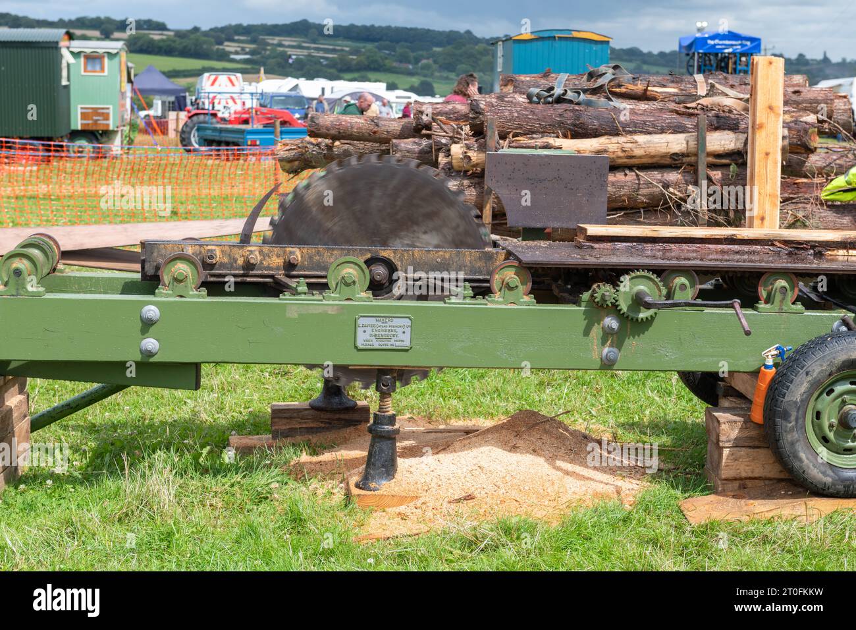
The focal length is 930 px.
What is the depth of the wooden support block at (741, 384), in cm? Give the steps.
Edges: (724, 380), (757, 380)
Physical size ≈ 16.9 cm
Apparent size = 757 - 724 = 33 px
Distance = focal length · physical size / apparent size = 930 · 16.9 / 33 = 476.3 cm
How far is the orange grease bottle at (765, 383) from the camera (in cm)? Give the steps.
Edges: (781, 344), (751, 421)
Physical size ≈ 40.5 cm
Apparent size = √((781 - 751)² + (421 - 344)²) = 83 px
Distance = focal length · physical size / apparent size = 930 · 40.5 / 83 = 453.8 cm
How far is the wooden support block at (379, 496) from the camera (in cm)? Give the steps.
Edges: (353, 470), (416, 501)
Physical size ≈ 35.7 cm
Apparent size = √((416 - 353)² + (501 - 470)²) = 70 px
Distance = focal length · physical size / apparent size = 930 · 35.7 / 70 = 474.3 cm
